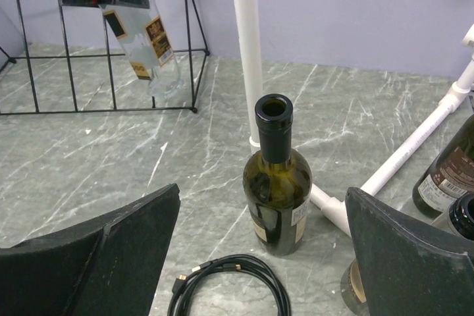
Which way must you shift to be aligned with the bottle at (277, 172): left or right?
right

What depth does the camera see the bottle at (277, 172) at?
27.0 centimeters

